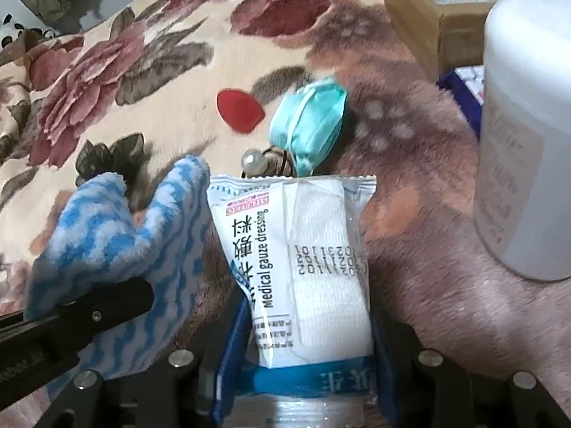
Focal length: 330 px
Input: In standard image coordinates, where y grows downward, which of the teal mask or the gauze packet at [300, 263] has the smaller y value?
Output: the teal mask
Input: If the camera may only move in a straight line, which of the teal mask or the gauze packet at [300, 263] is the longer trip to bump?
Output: the teal mask
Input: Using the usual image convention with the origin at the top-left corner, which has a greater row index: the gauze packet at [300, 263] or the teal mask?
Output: the gauze packet
